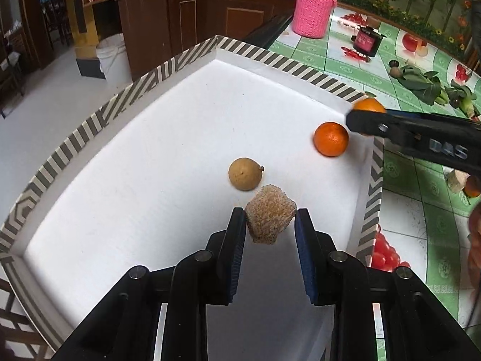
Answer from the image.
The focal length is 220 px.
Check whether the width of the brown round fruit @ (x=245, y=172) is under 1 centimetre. No
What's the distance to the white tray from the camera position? About 14.4 centimetres
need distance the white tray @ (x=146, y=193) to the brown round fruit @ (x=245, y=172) About 7.7 centimetres
